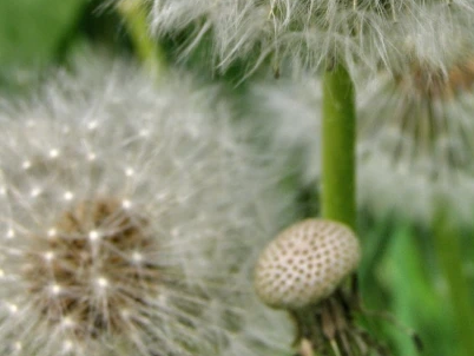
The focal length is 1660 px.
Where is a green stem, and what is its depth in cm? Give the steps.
Location: (338, 146)
Endpoints: (337, 61), (342, 223)
Size in pixels = √((342 - 337)² + (223 - 61)²) = 162 px
Physical size ≈ 1.5 cm
Depth = focal length × physical size / size in pixels = 1660 × 1.5 / 162 = 15.4 cm
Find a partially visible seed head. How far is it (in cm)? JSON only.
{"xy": [445, 134], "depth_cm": 20.0}
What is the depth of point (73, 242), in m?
0.160
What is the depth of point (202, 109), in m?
0.178
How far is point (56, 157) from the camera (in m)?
0.166
